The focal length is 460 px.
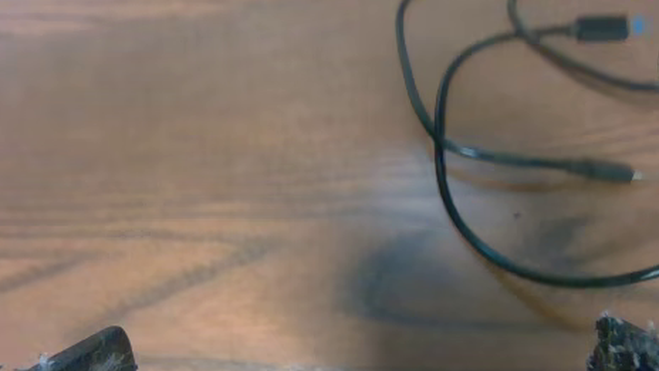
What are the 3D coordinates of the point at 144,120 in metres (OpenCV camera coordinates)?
(-0.117, -0.041, 0.299)

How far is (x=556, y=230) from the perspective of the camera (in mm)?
222

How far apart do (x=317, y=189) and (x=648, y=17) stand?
8.90 inches

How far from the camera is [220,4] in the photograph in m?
0.338

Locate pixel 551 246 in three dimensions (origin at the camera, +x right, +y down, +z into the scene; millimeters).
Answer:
(109, 30, 219)

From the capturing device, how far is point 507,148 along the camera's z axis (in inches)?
9.75

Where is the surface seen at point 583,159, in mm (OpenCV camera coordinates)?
(134, -14, 237)

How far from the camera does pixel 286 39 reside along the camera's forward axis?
0.312 metres

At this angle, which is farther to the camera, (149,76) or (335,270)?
(149,76)

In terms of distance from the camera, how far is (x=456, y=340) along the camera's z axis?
20.7cm

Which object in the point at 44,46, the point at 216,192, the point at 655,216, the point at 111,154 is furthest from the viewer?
the point at 44,46

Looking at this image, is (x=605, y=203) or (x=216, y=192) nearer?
(x=605, y=203)

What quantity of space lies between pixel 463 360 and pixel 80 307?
0.198 meters

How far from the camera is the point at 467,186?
0.241 meters

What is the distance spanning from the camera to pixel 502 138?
251mm

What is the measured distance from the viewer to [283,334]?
22.2 centimetres

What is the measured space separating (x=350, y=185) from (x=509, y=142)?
0.296ft

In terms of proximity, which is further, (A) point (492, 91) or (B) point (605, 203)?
(A) point (492, 91)

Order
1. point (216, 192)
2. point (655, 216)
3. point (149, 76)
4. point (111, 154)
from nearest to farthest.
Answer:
1. point (655, 216)
2. point (216, 192)
3. point (111, 154)
4. point (149, 76)

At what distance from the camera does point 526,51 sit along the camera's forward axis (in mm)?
276

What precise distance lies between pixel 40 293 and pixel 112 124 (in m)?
0.110

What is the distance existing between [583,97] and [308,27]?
17.6cm

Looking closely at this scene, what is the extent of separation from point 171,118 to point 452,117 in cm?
17.3
